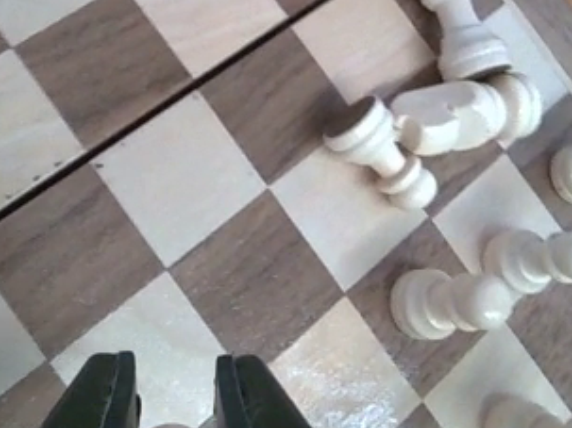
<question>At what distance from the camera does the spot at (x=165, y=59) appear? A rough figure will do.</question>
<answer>About 16 cm.</answer>
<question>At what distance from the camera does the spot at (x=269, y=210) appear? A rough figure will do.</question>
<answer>About 17 cm.</answer>
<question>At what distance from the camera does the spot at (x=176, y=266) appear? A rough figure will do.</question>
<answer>About 16 cm.</answer>
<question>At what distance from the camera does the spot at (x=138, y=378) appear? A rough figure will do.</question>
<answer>About 15 cm.</answer>
